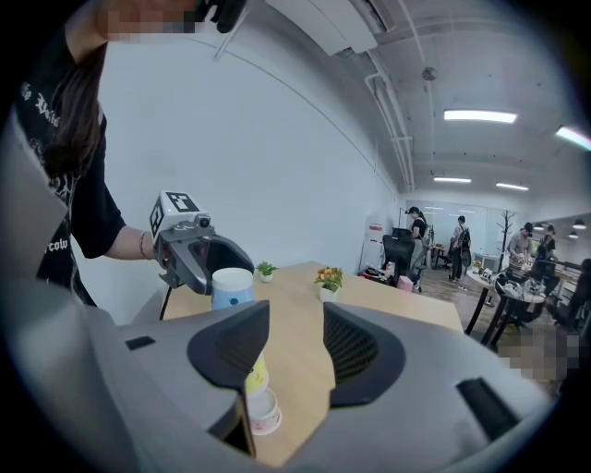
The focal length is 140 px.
Prompt: is pixel 350,208 nearer to camera compared to pixel 231,252
(Y/N)
Response: N

Prompt: is pixel 373,194 nearer to camera compared to pixel 406,236
(Y/N)
Response: N

Prompt: is pixel 405,255 nearer to camera compared to pixel 189,280
(Y/N)
Response: N

Prompt: Pixel 234,183 — depth, in meters?
Response: Around 0.70m

Prompt: how far is pixel 406,236 from pixel 231,252 in real life
Measure in meters.
Response: Around 2.13m

